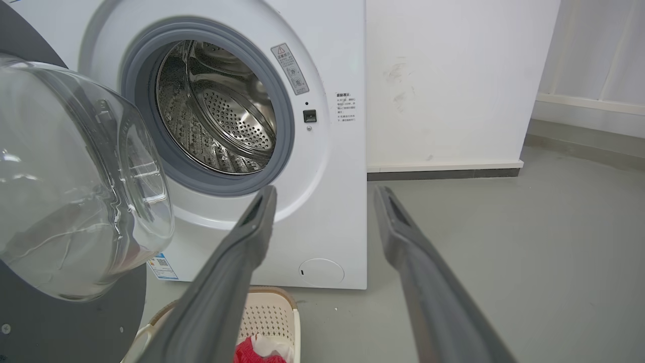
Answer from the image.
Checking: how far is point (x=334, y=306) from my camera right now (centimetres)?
Approx. 63.8 centimetres.
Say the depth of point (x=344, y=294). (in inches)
Approx. 26.1 inches.
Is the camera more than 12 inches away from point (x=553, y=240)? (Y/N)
Y.
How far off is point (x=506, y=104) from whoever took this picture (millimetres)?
Approx. 908 millimetres.
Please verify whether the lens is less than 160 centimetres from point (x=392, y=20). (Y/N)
Y.
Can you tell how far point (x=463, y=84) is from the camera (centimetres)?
Approx. 89.0 centimetres.
